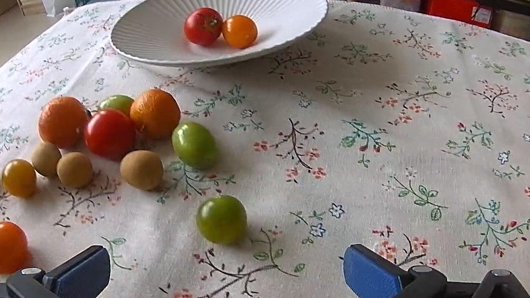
Between the red tomato located at 108,134 and the green tomato located at 220,216, the lens is nearest to the green tomato.
The width across the green tomato located at 220,216 works out to 0.03 m.
The segment joining the red tomato located at 108,134 and the floral cloth located at 461,150 has a length of 0.25 m.
